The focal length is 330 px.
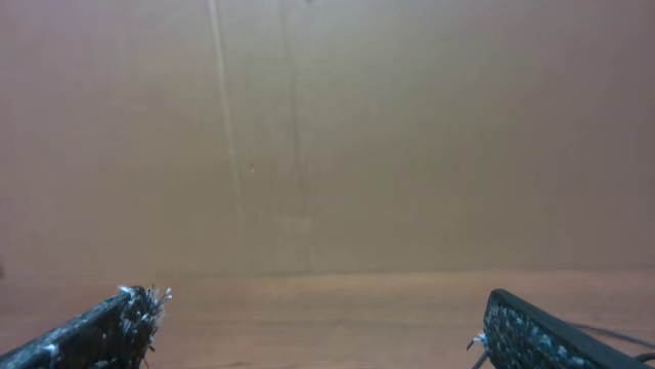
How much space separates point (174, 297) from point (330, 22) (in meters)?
0.592

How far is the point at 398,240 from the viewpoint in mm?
635

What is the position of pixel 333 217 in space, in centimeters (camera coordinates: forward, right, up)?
(65.2, 1.7, -6.8)

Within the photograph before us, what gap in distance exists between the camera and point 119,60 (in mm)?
672

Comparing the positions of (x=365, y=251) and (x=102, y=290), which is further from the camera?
(x=102, y=290)

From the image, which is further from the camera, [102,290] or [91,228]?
[91,228]

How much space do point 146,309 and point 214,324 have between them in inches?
19.89

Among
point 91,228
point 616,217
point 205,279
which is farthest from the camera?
point 91,228

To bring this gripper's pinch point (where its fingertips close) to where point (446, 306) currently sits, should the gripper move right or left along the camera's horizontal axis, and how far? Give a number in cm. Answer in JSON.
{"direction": "right", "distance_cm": 19.0}

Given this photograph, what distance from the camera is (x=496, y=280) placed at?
1.879 feet

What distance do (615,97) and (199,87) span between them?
0.723 meters

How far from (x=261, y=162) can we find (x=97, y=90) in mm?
388

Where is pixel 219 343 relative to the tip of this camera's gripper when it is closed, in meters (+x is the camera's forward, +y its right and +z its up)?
(0.391, -0.154, -0.202)

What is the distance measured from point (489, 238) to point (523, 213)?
0.071 metres

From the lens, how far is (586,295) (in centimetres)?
50.0

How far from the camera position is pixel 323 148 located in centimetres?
63.0

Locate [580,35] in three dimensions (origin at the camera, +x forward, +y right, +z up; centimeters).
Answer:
(51.4, 40.1, 23.1)

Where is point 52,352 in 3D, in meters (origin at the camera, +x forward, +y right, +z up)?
(0.061, -0.051, -0.031)

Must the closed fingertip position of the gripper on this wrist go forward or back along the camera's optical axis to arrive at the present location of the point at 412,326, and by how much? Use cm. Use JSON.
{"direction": "forward", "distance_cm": 38.1}

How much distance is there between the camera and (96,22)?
66.2cm

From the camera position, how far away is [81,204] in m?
0.761

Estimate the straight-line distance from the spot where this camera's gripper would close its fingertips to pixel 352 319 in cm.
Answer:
45.5

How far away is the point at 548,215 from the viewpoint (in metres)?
0.576

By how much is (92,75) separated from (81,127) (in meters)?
0.118

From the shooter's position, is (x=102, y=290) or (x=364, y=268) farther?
(x=102, y=290)

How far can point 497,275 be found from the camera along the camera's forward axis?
1.931 feet

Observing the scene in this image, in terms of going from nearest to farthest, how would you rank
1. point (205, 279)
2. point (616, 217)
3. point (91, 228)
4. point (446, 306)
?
point (446, 306) → point (616, 217) → point (205, 279) → point (91, 228)
